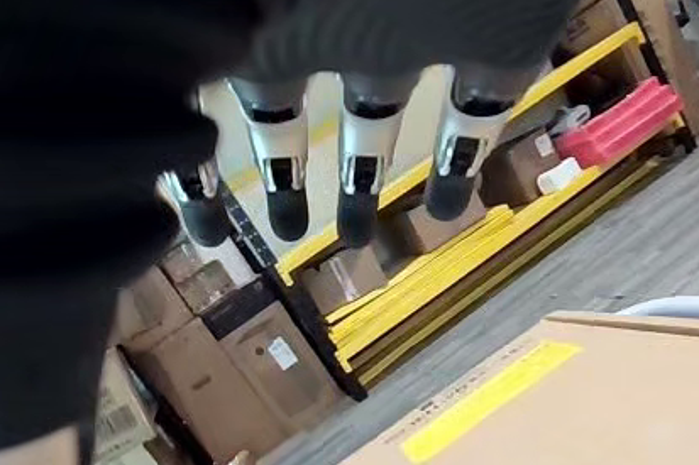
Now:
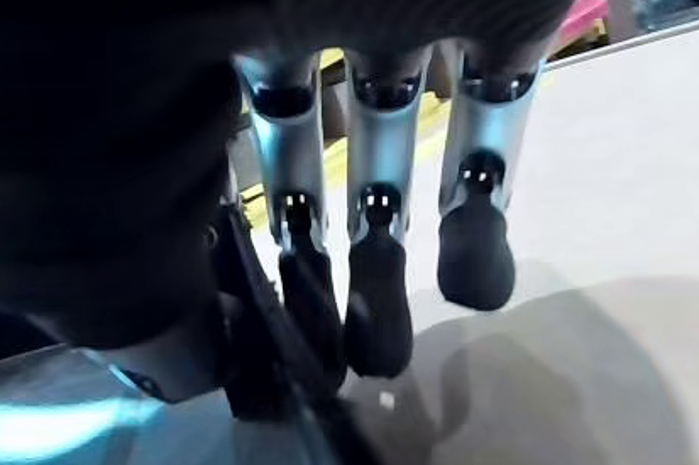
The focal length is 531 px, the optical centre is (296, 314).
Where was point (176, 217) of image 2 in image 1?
on the gripper
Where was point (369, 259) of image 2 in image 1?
moved
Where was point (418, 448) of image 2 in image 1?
out of view
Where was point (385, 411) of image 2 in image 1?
out of view
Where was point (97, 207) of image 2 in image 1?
on the gripper
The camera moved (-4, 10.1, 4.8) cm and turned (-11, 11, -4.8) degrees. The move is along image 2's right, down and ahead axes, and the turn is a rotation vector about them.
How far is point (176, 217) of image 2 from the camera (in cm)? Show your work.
In image 1: it moves with the camera, so can't triangulate
Depth by eye: about 6.7 cm
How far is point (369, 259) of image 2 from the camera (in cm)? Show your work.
In image 1: it moved, so can't triangulate
Depth by eye: about 12.3 cm
